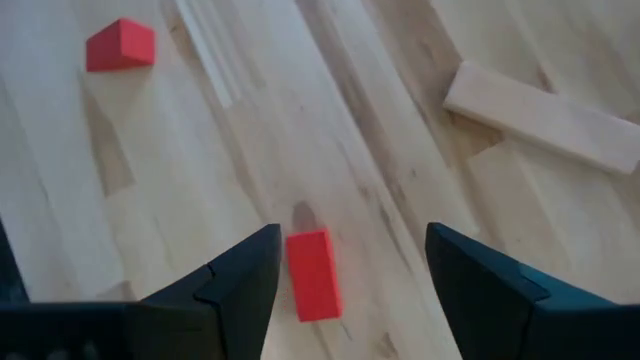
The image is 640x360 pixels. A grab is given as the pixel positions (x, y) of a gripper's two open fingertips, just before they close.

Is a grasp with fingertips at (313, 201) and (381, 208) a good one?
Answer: No

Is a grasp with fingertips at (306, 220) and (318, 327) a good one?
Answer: Yes

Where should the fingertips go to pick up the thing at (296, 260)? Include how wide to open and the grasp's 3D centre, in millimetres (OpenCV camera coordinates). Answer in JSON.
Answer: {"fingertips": [[279, 278], [351, 268]], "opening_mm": 54, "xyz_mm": [-8, 66, 235]}

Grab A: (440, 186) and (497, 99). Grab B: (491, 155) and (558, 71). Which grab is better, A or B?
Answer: B

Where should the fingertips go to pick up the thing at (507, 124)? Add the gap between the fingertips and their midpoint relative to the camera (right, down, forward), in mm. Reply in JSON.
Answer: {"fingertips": [[508, 152], [544, 77]], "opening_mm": 56, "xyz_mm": [135, -45, 218]}

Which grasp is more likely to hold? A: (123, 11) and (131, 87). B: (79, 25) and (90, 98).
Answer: A

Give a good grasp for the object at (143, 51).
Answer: [[115, 86], [122, 14]]

